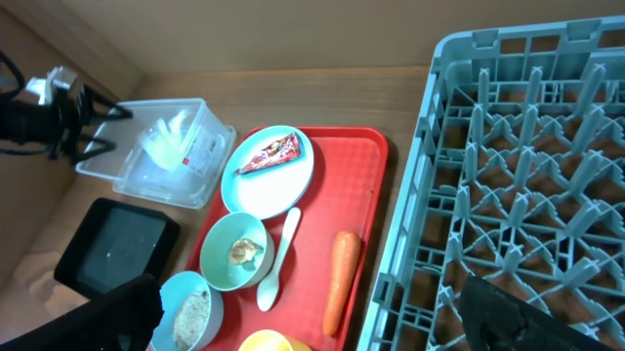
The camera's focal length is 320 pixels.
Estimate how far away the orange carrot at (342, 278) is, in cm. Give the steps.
Physical size ≈ 12.3 cm
Opposite edges: (335, 332), (348, 232)
Apparent size = √((348 - 335)² + (332 - 232)²) = 101 px
Distance = focal length × physical size / apparent size = 320 × 12.3 / 101 = 39.0 cm
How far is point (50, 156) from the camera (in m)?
0.479
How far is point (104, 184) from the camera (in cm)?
78.5
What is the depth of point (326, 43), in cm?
57.0
